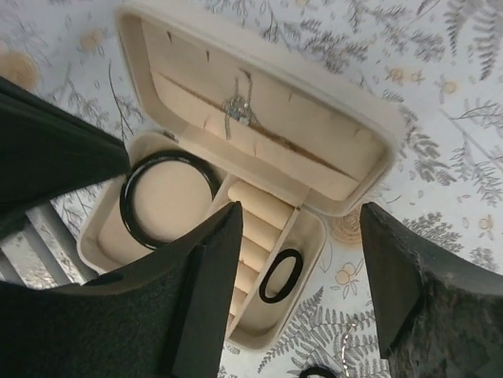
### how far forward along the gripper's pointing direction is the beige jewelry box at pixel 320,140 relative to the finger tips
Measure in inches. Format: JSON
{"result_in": 2.6}

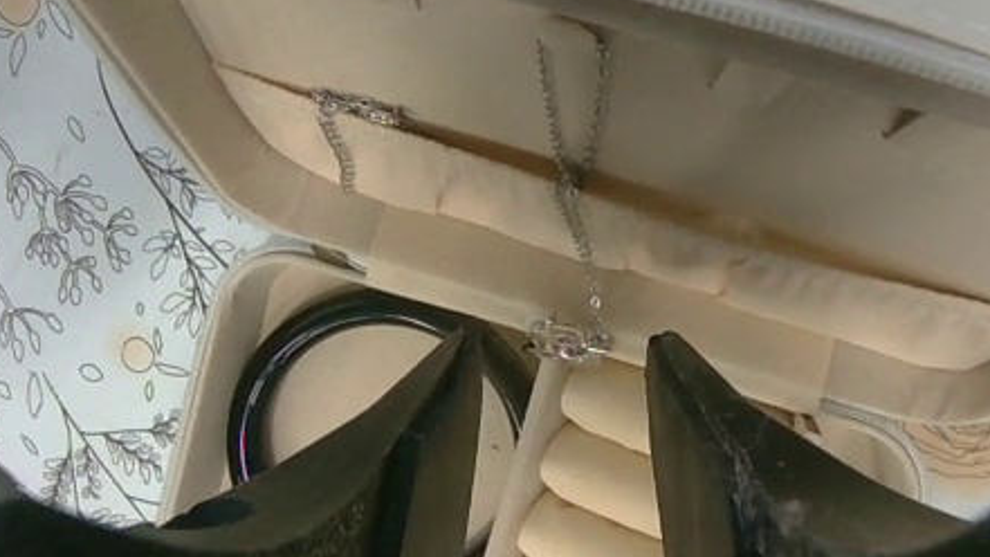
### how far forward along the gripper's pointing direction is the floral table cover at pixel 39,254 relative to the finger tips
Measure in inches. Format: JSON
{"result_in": 2.3}

